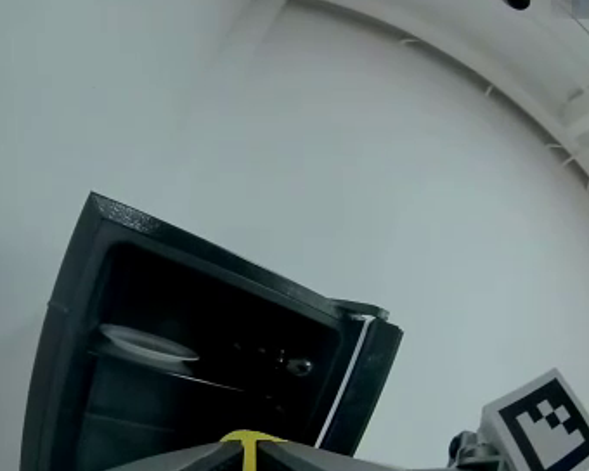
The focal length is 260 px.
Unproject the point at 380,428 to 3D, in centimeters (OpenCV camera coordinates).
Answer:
(39.2, 76.7, 88.3)

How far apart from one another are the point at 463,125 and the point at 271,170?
113.8 cm

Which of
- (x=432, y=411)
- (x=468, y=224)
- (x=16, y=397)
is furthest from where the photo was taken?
(x=468, y=224)

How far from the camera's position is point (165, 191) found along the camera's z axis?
963 mm

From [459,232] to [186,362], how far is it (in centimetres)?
126.9

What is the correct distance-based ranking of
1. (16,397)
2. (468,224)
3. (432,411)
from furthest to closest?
(468,224) → (432,411) → (16,397)

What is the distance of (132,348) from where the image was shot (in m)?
0.32

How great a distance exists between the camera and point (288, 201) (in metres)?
1.05

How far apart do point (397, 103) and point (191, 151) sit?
1.03 m

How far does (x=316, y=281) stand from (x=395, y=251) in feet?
1.21

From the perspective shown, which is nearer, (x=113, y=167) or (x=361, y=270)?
(x=113, y=167)

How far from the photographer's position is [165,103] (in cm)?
91.2

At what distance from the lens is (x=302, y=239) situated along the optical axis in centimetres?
101.8

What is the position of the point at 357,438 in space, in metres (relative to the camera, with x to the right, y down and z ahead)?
(0.098, 0.267, 0.285)

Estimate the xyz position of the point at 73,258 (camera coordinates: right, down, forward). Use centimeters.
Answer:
(-19.6, 1.0, 18.6)

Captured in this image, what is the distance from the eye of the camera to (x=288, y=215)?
1035 mm

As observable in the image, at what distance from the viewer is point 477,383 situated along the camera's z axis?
101.2 centimetres

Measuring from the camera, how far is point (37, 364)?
0.483ft

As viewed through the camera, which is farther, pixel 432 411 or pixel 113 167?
pixel 432 411

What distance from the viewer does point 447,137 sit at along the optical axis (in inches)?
52.41

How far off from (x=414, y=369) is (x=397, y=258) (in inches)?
18.45

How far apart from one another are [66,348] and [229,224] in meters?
0.82

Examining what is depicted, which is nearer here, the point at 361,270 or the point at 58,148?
the point at 58,148
